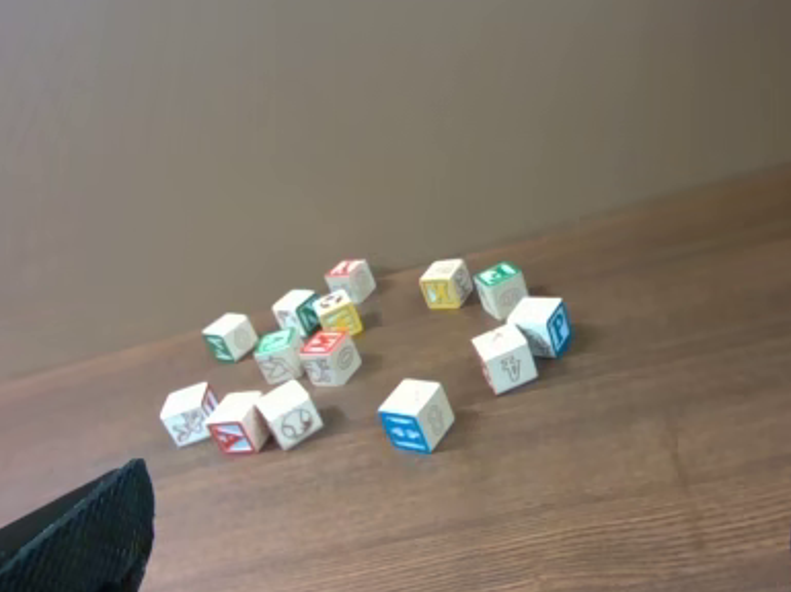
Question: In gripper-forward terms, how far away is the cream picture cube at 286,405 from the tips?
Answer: About 28.5 cm

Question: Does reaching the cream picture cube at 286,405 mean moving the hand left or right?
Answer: Left

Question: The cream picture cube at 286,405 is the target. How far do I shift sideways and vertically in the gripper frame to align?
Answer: Left by 12.5 cm and down by 19.8 cm

